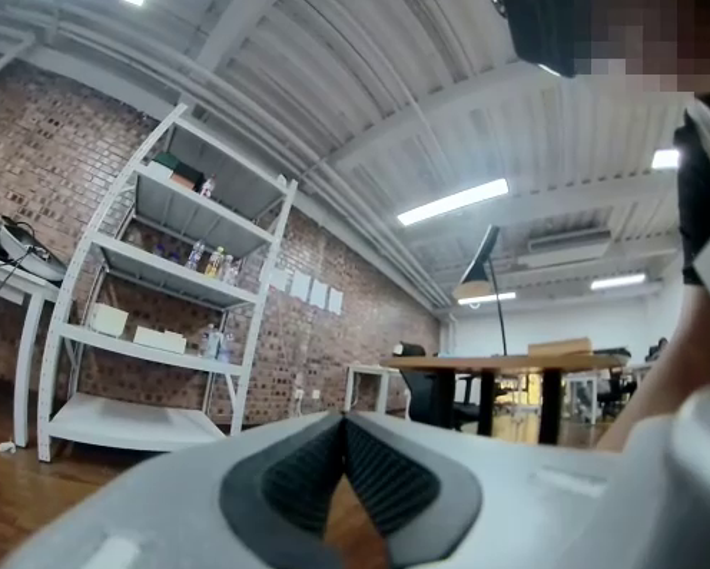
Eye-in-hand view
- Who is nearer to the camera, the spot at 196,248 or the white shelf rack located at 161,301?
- The spot at 196,248.
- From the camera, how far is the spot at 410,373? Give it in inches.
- 63.4 inches.
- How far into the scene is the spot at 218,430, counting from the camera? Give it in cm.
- 90.8 centimetres.
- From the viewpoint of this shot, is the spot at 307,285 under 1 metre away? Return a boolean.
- False
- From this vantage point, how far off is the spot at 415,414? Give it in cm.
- 142.5 centimetres.
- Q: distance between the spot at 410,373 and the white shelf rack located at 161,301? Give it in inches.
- 75.2 inches.
